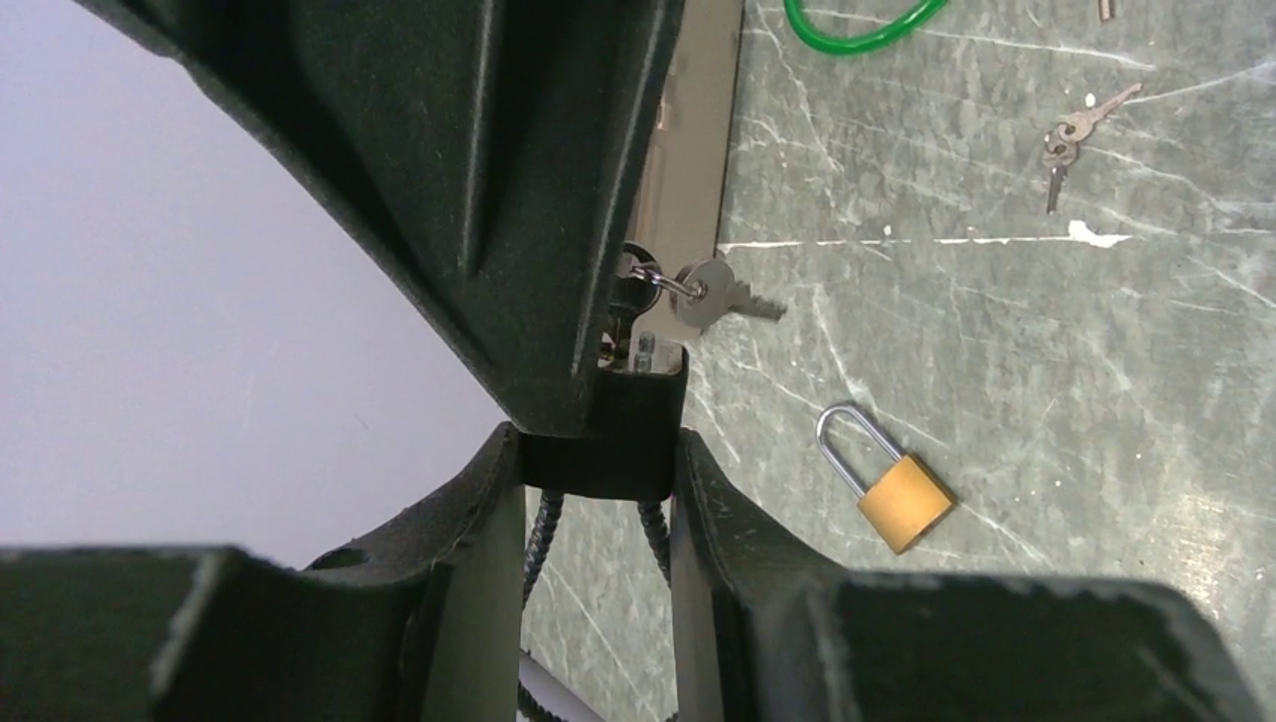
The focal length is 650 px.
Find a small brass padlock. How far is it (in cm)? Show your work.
Location: (906, 503)
Edges: (819, 419), (928, 529)
Apparent size = √((928 - 819)² + (529 - 419)²) = 155 px
True size ≈ 11.6 cm
Distance = focal length · true size / apparent size = 650 · 11.6 / 155 = 48.6 cm
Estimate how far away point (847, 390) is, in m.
0.504
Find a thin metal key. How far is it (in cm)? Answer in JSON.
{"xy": [1078, 124], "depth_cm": 39.6}
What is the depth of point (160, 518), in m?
0.598
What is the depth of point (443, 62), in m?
0.089
